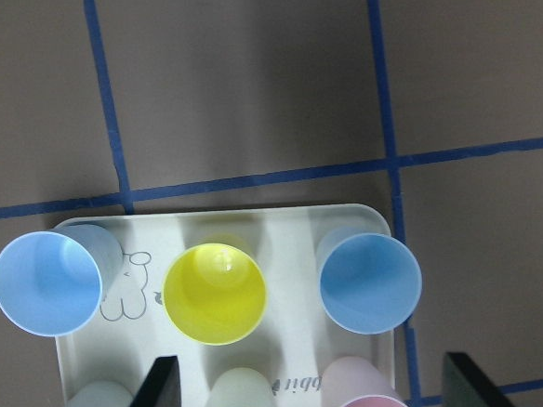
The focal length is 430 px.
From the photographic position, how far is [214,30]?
0.37m

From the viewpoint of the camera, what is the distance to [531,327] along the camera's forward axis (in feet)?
1.37

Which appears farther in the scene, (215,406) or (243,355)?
(243,355)

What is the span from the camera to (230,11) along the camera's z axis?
0.36 meters

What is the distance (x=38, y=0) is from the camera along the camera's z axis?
1.173 ft

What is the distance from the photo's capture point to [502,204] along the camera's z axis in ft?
1.31

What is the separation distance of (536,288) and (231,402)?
306 mm

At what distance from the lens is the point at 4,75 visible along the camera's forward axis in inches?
14.35

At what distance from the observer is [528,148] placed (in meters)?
0.39

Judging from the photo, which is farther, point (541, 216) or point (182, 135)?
point (541, 216)

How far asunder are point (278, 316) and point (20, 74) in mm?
306

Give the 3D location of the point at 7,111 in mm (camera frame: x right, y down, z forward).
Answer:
(-224, -78, 369)

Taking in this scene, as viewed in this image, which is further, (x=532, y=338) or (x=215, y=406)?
(x=532, y=338)

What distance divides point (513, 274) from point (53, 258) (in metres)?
0.42

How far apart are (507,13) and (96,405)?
0.49 m

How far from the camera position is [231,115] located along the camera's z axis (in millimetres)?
377

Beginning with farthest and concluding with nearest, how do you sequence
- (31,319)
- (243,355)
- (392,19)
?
(243,355), (392,19), (31,319)

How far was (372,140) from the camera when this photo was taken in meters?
0.39

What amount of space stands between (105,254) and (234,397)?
0.15 meters

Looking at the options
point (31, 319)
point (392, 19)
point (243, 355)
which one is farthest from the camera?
point (243, 355)

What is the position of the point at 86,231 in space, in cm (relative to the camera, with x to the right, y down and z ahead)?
(-14.5, 2.2, 33.9)

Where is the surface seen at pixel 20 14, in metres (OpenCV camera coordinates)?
(-0.207, -0.156, 0.358)

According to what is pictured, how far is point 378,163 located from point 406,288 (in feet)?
0.39
